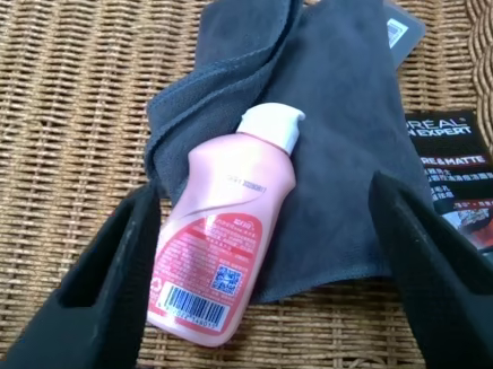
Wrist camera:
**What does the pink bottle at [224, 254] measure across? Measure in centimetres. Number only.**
5

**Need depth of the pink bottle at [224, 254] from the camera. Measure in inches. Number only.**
6

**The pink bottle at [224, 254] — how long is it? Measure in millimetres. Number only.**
113

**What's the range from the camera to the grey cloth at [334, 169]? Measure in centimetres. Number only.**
18

